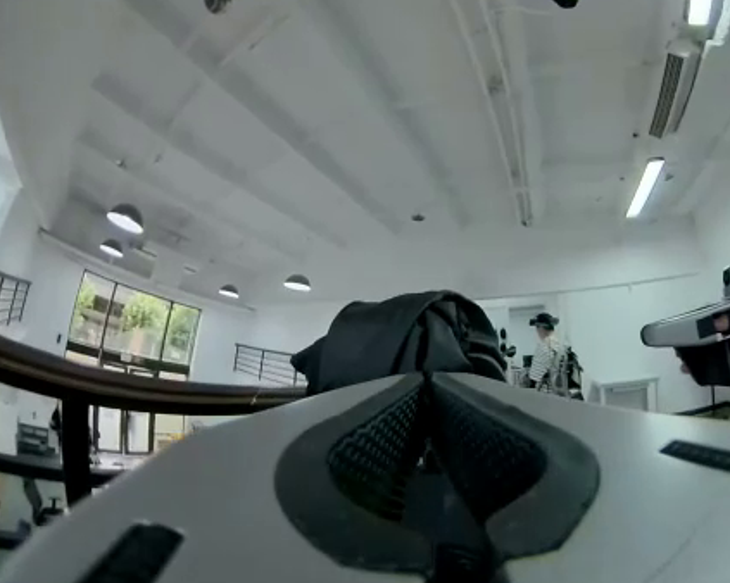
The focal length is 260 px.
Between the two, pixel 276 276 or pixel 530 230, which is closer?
pixel 530 230

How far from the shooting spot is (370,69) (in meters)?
2.02

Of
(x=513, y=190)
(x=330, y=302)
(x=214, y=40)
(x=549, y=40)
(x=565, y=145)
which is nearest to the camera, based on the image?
(x=549, y=40)

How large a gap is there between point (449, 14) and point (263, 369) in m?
8.07

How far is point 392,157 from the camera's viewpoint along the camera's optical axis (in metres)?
3.25

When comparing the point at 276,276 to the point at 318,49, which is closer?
the point at 318,49

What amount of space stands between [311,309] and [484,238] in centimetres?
426.6

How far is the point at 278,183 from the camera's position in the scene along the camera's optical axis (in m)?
4.13

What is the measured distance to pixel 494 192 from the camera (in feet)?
11.43

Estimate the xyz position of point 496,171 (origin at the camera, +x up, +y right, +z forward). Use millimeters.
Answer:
(1648, 1779, 3034)

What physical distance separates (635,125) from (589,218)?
2.09m

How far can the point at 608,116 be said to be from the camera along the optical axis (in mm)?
1576

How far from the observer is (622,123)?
156.1 centimetres

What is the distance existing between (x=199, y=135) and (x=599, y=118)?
511.7 cm

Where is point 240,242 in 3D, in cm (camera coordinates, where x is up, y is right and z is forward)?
(108.7, -297.5, 605.1)

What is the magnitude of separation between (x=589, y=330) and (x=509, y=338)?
191.6 cm

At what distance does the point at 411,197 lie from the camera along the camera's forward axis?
4.08 metres

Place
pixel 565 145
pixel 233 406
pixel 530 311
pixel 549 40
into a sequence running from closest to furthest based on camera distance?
pixel 233 406, pixel 549 40, pixel 565 145, pixel 530 311

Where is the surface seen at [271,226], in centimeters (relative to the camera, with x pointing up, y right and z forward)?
(130.7, -198.9, 538.7)

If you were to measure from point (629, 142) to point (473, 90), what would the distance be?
2.04m

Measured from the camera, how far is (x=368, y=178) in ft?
12.46

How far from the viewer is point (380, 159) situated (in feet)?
10.96

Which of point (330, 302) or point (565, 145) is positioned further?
point (330, 302)
